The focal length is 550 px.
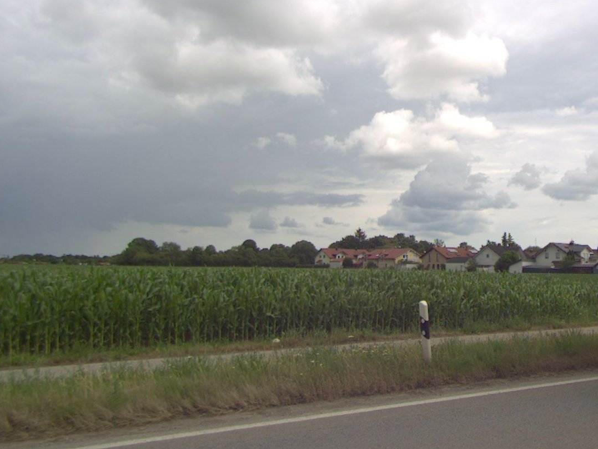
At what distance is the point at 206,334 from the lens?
43.7ft

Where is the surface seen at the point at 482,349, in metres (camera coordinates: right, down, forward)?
(2.67, 1.76, 7.63)

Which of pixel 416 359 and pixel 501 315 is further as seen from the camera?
pixel 501 315

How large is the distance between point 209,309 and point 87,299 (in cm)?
246

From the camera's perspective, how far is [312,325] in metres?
13.7

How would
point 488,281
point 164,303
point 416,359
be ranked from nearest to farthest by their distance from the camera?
1. point 416,359
2. point 164,303
3. point 488,281

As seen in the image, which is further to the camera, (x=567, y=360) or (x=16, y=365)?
(x=16, y=365)

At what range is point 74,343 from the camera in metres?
10.9

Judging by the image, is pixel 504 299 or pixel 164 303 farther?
pixel 504 299

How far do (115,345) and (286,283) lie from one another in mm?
4649

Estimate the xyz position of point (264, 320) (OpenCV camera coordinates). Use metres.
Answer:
(-0.88, 2.46, 14.79)

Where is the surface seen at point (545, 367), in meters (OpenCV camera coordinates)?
(3.54, 1.98, 7.35)

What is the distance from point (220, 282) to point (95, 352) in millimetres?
3643

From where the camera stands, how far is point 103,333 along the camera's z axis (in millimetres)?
12263

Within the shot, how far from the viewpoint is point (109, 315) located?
40.1ft

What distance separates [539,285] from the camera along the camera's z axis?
18.6 metres

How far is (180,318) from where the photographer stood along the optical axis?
12.7m

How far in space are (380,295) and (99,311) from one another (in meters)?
6.70

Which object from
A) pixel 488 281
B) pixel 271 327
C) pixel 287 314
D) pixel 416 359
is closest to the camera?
pixel 416 359

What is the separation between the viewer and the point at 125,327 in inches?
488

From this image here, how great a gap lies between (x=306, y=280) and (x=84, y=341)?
5443 millimetres

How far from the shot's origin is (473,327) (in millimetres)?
13955

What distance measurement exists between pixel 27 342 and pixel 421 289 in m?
9.37
